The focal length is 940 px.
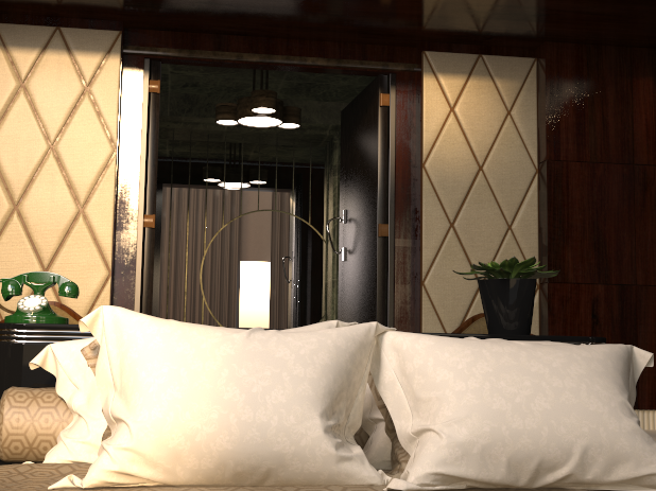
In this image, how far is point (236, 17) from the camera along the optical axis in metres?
4.49

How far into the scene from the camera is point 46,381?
2137 millimetres

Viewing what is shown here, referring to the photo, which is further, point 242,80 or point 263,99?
point 242,80

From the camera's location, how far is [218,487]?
1.48m

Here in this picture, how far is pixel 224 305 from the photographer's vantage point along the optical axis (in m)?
6.35

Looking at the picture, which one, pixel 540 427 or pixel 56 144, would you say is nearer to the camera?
pixel 540 427

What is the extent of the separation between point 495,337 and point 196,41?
2884 millimetres

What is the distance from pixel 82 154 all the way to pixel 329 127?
2.30 meters

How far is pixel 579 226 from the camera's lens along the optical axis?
4.69 m

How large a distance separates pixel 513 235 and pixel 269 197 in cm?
222

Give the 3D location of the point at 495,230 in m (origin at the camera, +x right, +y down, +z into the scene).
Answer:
(0.83, -0.07, 4.71)

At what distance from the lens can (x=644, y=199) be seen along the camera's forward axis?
4.77 metres

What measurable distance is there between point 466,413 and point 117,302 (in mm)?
3203

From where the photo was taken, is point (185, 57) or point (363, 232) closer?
point (185, 57)

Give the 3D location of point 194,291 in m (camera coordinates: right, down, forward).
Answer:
(-0.90, 0.31, 6.33)

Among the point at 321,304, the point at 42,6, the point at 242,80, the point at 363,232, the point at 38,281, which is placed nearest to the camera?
the point at 38,281

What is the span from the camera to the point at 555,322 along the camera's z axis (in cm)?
462

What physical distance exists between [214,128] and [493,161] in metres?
2.24

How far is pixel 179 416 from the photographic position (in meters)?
1.46

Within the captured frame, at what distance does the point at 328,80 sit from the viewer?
19.1 ft

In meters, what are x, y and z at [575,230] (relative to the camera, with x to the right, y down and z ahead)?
(1.22, -0.07, 4.68)

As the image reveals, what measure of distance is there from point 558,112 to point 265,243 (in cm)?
241

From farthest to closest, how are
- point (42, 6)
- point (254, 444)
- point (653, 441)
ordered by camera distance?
1. point (42, 6)
2. point (653, 441)
3. point (254, 444)
